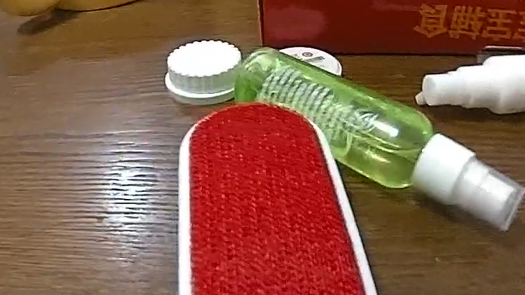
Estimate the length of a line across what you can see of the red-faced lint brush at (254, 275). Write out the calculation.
True size: about 5.2 cm
Opposite edges: (178, 275), (371, 275)
Apparent size = 371 - 178 = 193 px
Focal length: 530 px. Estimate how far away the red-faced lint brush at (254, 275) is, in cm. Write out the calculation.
Depth = focal length * true size / apparent size = 530 * 5.2 / 193 = 14.3 cm
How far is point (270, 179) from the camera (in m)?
0.165
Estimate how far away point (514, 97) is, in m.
0.221
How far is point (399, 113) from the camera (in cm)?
19.1
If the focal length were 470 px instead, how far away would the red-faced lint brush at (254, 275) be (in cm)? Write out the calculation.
Depth = focal length * true size / apparent size = 470 * 5.2 / 193 = 12.7 cm
